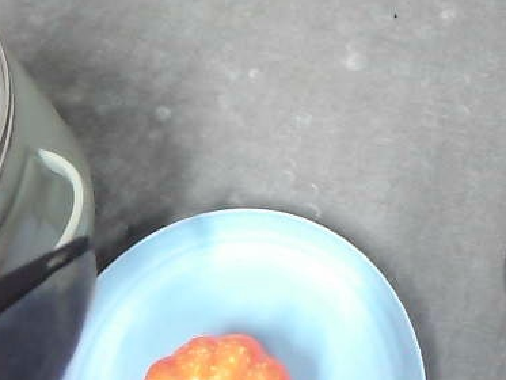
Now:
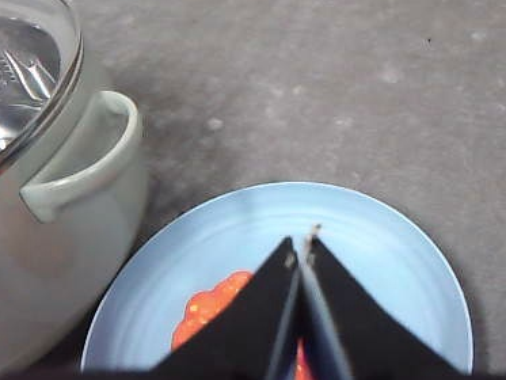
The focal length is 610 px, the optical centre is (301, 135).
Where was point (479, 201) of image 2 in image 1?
[438, 224]
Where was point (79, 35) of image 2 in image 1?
[7, 81]
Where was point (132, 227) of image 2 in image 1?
hidden
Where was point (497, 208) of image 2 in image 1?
[455, 234]
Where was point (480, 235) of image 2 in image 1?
[437, 265]
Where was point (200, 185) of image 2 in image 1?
[149, 193]
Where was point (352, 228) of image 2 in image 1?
[311, 258]
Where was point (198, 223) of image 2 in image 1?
[151, 251]
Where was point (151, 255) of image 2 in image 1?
[102, 291]
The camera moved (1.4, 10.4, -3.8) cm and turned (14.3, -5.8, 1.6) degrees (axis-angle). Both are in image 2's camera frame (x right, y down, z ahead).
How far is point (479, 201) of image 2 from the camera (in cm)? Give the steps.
In image 1: (438, 224)
Lens distortion: small
Without the rotation = (438, 224) rotated by (-14.3, 5.8, -1.6) degrees = (522, 389)
Disparity in y = 389 - 201 = 188 px
Pixels from centre = 389 - 135 = 254 px
Depth = (focal length * move down - pixels from centre * move ahead) / disparity = (610 * 10.4 - 254 * (-3.8)) / 188 = (6344 - (-965.2)) / 188 = 7309.2 / 188 = 38.9 cm
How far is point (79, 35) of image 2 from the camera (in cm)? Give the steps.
In image 1: (7, 81)
Lens distortion: small
Without the rotation = (7, 81) rotated by (-14.3, 5.8, -1.6) degrees = (78, 241)
Disparity in y = 241 - 35 = 206 px
Pixels from centre = 241 - 135 = 106 px
Depth = (focal length * move down - pixels from centre * move ahead) / disparity = (610 * 10.4 - 106 * (-3.8)) / 206 = (6344 - (-402.8)) / 206 = 6746.8 / 206 = 32.8 cm
